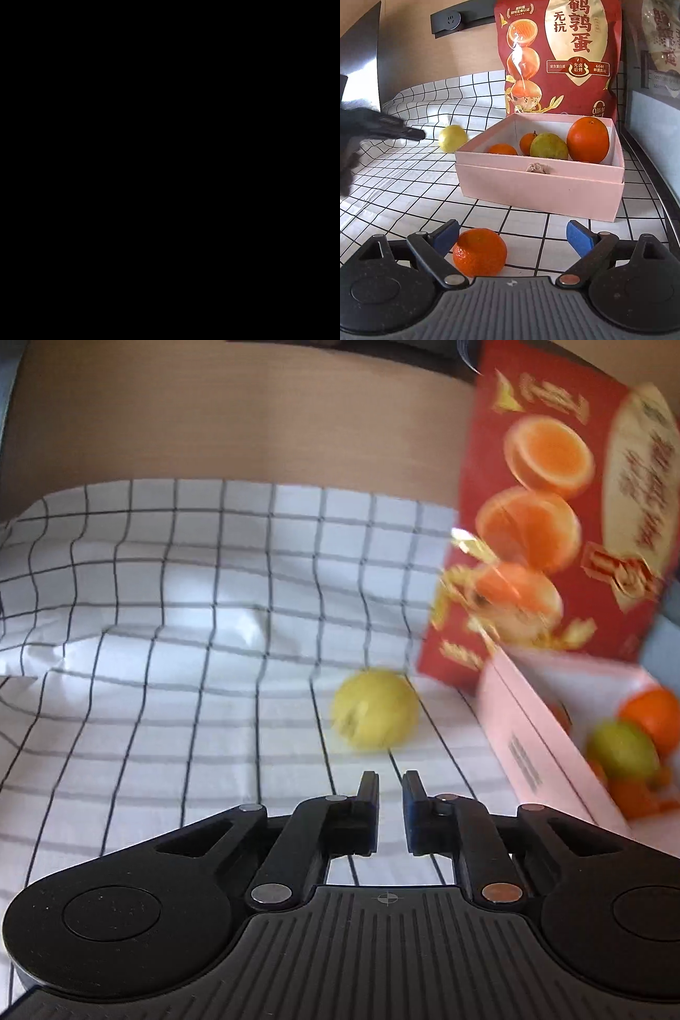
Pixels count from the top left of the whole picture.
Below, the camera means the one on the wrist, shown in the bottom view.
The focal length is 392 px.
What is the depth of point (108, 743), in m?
0.224
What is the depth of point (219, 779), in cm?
22.6
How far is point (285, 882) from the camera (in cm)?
6.3
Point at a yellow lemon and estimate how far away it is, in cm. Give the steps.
Position in the image: (376, 709)
Edges: (330, 710), (418, 710)
Apparent size = 418 - 330 = 88 px
Actual size ≈ 6.2 cm
Depth = focal length * actual size / apparent size = 392 * 6.2 / 88 = 27.6 cm
